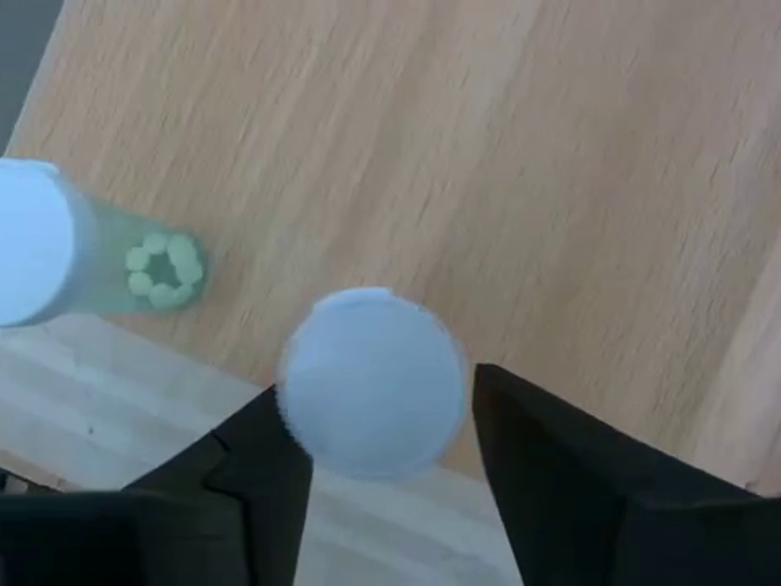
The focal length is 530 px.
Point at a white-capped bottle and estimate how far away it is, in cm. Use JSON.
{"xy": [370, 386], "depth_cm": 7.1}
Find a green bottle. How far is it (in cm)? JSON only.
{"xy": [39, 253], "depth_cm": 8.0}
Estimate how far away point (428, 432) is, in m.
0.070
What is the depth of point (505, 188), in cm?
13.1
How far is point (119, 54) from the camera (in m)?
0.141
